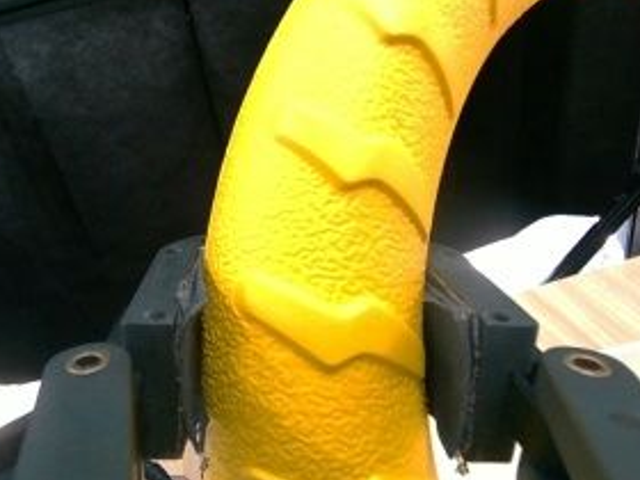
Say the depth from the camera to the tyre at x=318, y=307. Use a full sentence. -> The photo places the tyre at x=318, y=307 at a depth of 7 centimetres.
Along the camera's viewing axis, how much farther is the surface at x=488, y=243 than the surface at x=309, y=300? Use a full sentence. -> In this image, the surface at x=488, y=243 is behind the surface at x=309, y=300 by roughly 141 centimetres.
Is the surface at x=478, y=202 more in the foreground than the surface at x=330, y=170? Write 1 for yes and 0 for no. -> 0
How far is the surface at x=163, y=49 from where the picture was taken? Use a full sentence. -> The estimated depth of the surface at x=163, y=49 from the camera is 100 centimetres.
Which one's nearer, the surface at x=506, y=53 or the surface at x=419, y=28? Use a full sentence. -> Between the surface at x=506, y=53 and the surface at x=419, y=28, the one that comes first in depth is the surface at x=419, y=28.
